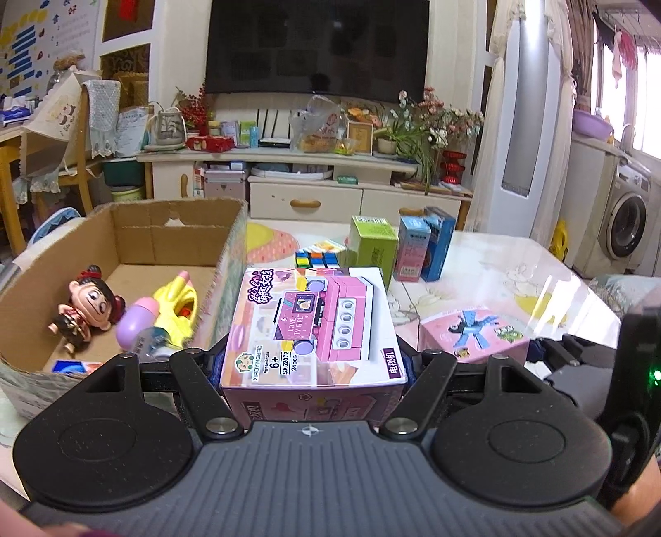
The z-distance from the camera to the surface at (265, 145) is 1464 millimeters.
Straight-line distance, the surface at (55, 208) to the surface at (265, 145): 1357 millimeters.
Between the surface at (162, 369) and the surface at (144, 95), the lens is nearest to the surface at (162, 369).
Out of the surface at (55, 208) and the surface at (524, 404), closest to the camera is the surface at (524, 404).
